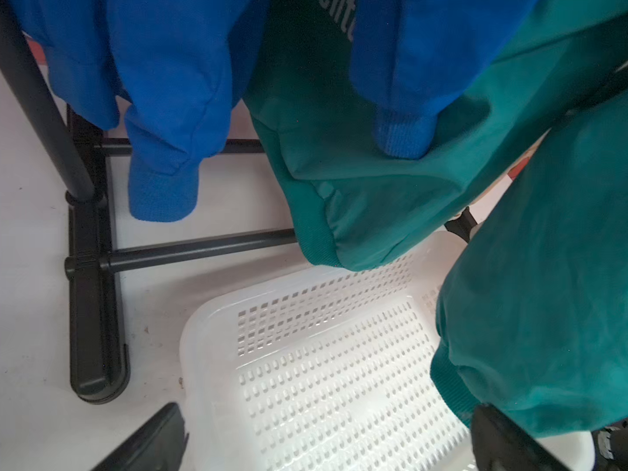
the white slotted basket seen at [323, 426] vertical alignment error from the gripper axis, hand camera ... 20.7 centimetres down
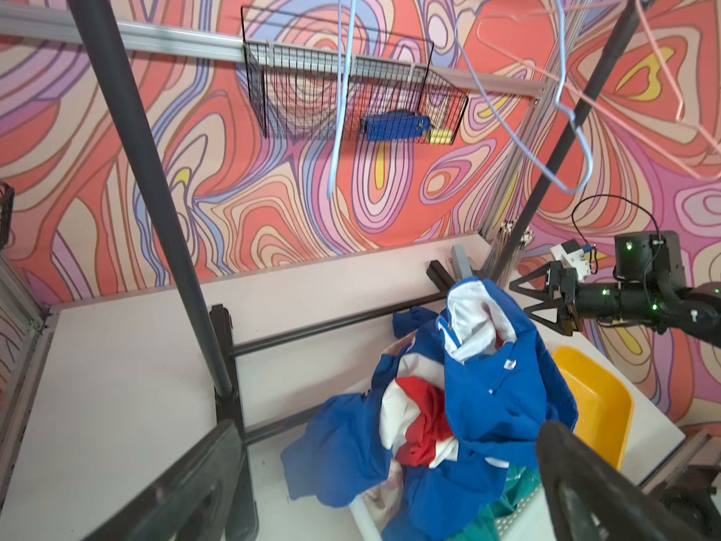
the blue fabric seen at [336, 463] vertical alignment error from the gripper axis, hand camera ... 28.2 centimetres down
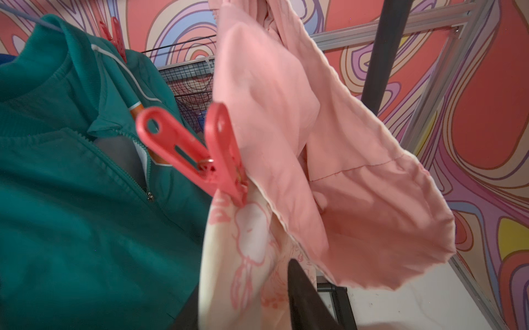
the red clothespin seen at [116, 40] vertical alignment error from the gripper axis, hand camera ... 11.8 centimetres up
